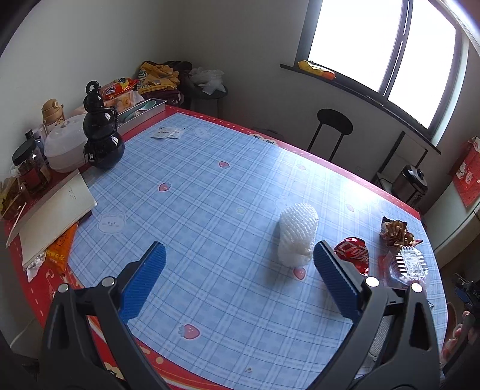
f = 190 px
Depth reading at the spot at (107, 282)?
2.4 in
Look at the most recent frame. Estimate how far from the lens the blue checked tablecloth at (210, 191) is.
15.9 in
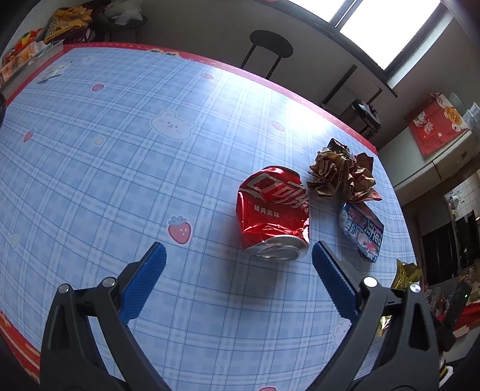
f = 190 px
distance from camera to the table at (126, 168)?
7.6 in
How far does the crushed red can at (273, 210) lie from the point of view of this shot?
8.2 in
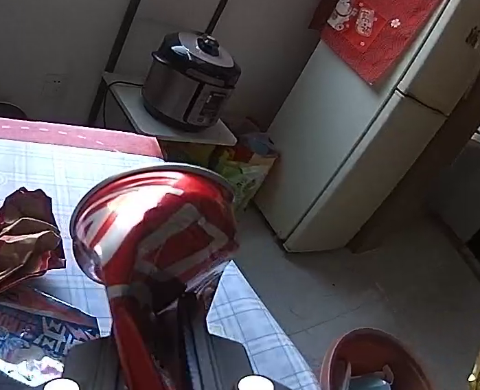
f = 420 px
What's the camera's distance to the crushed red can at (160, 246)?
3.9 in
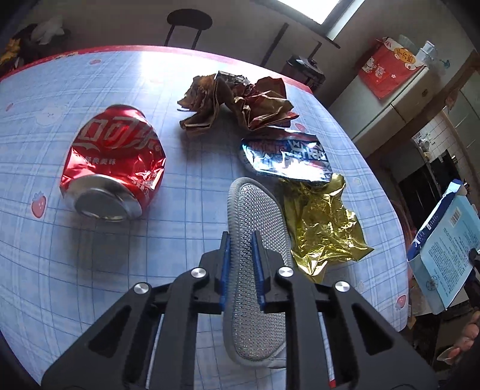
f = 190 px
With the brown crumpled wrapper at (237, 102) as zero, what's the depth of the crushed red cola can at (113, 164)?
-2.9 in
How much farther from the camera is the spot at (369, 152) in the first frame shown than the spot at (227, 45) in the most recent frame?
9.7 in
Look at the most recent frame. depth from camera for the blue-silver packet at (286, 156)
8.7 in
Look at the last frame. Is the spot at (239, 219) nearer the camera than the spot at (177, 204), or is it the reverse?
The spot at (239, 219)
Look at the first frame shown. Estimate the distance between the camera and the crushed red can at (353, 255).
11.8 in
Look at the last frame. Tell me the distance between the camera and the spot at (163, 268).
5.4 in
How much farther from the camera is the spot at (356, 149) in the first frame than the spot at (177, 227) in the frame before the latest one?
44.6 in
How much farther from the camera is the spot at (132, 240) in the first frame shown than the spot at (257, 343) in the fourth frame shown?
7.7 in
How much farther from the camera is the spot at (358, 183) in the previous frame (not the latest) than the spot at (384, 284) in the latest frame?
60.5 in
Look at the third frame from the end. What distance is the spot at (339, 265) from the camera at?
3.1 in
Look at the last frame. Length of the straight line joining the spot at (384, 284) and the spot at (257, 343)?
10.5 in
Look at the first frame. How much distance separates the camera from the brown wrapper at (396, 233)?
12.0 in
